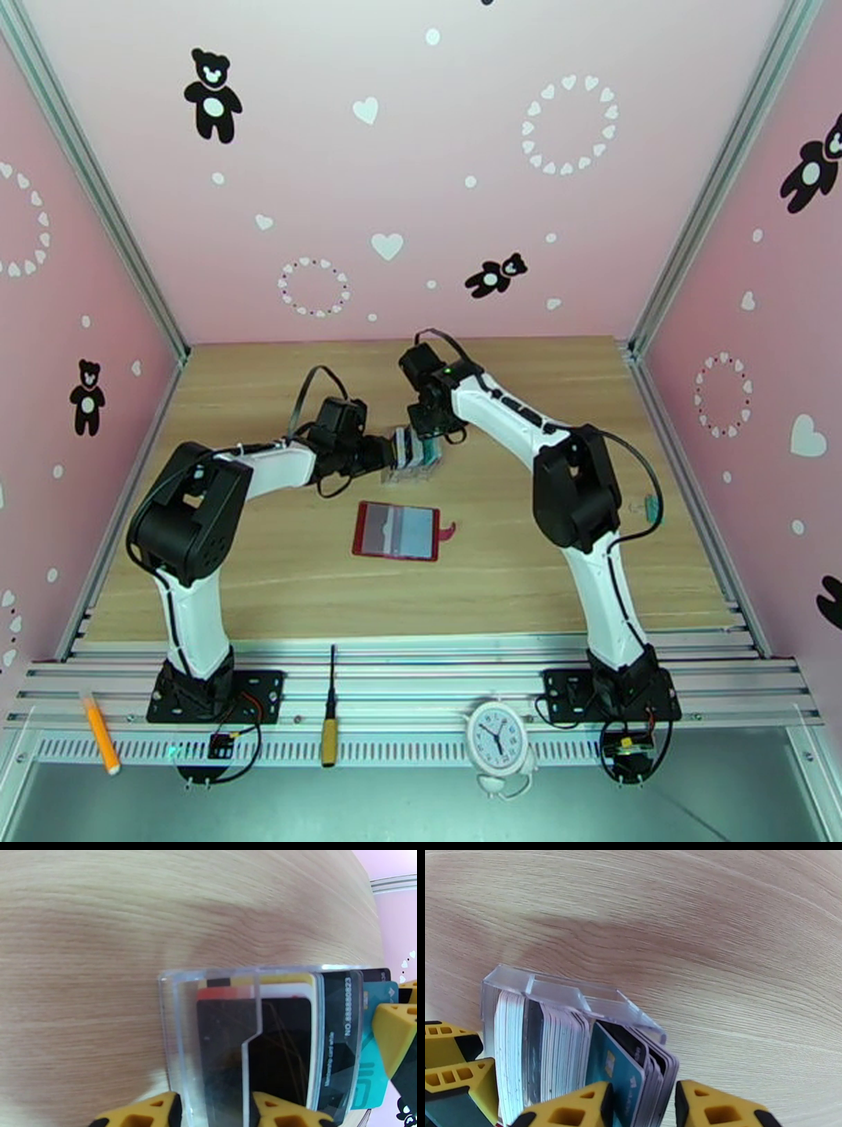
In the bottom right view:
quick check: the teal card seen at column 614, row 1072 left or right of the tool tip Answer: left
